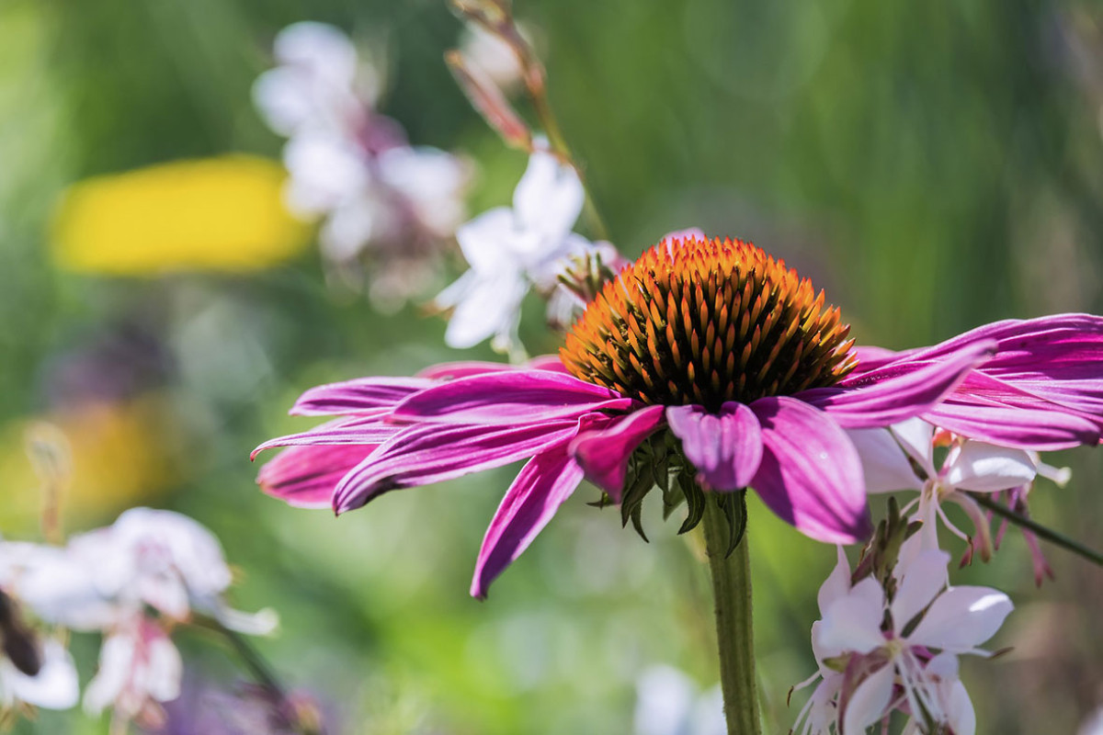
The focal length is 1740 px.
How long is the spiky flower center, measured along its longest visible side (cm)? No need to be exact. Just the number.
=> 3
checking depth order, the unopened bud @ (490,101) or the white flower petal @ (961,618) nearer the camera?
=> white flower petal
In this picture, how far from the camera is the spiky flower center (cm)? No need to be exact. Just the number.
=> 20
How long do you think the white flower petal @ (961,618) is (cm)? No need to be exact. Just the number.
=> 1
